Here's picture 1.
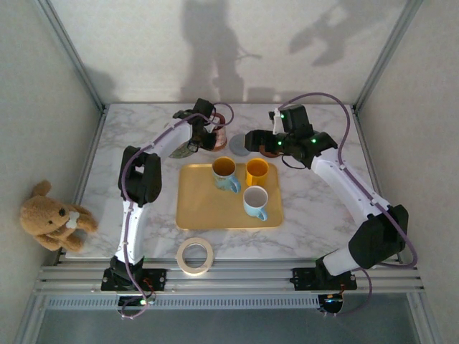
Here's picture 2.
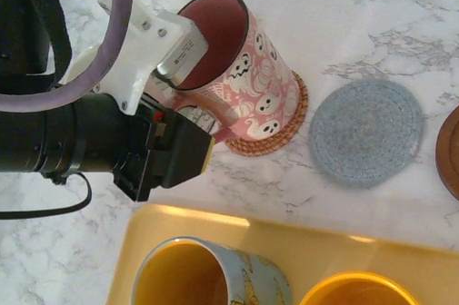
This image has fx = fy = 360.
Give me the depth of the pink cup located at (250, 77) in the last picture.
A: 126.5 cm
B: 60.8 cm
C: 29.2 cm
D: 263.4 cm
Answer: C
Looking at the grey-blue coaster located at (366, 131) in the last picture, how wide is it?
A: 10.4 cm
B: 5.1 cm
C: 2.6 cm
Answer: A
